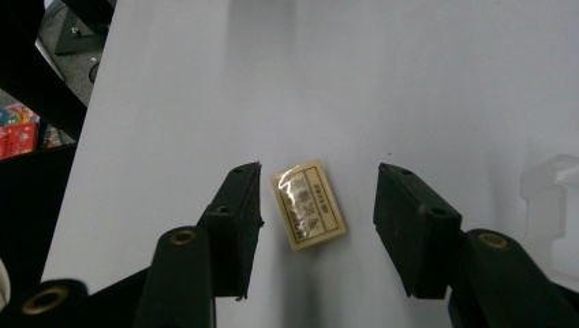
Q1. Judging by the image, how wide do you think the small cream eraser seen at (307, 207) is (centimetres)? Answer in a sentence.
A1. From the image, the width of the small cream eraser seen at (307, 207) is estimated at 2.3 cm.

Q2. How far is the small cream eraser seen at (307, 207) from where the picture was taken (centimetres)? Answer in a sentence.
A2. Measured from the camera, the small cream eraser seen at (307, 207) is 11.9 cm away.

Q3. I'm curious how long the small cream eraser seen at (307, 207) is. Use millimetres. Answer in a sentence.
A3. End to end, the small cream eraser seen at (307, 207) spans about 33 mm.

